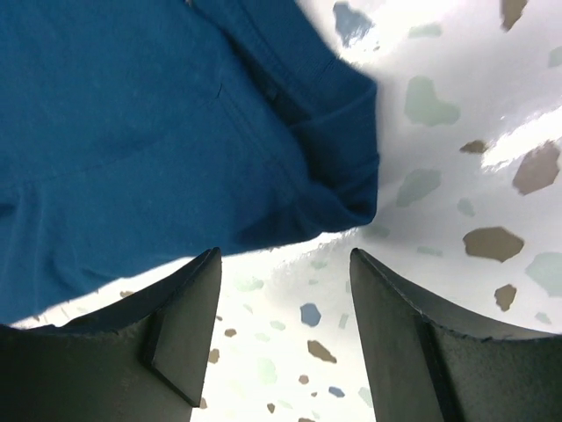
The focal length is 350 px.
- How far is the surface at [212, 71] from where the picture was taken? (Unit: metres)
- The surface at [212, 71] sits about 0.147 m away.
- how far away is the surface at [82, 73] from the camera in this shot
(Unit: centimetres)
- I'd estimate 17.7 cm.
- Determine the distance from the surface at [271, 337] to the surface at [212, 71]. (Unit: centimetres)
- My estimate is 14.8 cm.
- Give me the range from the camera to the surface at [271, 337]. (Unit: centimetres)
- Somewhere near 20.6 cm.
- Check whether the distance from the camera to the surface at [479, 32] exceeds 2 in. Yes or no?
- Yes.
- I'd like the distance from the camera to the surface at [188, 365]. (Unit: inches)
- That's 3.9 in.
